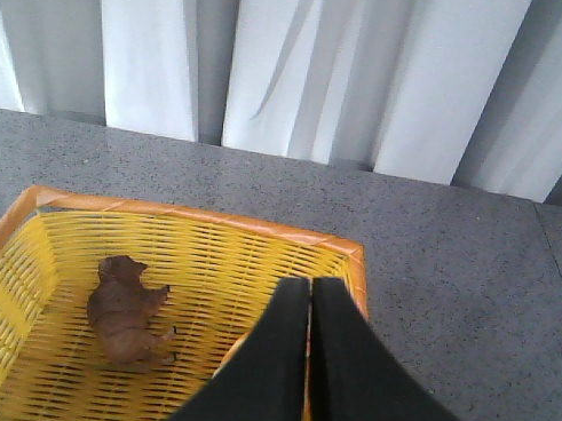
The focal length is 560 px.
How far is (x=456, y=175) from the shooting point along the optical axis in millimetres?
680

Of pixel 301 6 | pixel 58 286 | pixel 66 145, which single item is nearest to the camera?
pixel 58 286

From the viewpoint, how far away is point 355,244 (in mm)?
498

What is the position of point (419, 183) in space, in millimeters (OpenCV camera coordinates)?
(166, -32, 667)

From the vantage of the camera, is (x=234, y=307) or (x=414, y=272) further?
(x=414, y=272)

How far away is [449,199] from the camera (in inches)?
25.80

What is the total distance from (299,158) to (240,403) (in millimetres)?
596

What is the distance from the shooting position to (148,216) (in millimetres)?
477

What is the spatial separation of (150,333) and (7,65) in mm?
339

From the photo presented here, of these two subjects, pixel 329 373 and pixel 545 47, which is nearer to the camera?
pixel 329 373

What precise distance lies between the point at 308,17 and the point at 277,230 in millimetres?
202

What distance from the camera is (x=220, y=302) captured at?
1.618ft

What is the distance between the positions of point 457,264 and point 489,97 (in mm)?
186

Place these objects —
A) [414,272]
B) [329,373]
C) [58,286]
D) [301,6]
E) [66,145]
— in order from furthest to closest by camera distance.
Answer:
[66,145], [414,272], [301,6], [58,286], [329,373]

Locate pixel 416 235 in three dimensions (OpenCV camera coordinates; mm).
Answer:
(146, 27, 606)

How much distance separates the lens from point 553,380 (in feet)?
1.66

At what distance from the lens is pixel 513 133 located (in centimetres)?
62.1

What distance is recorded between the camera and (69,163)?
1.959 feet

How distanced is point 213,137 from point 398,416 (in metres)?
0.62

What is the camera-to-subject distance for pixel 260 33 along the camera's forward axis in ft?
1.78

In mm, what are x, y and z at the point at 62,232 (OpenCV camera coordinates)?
(-177, 18, 471)

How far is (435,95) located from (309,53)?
0.14 metres

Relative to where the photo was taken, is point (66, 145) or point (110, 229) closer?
point (110, 229)
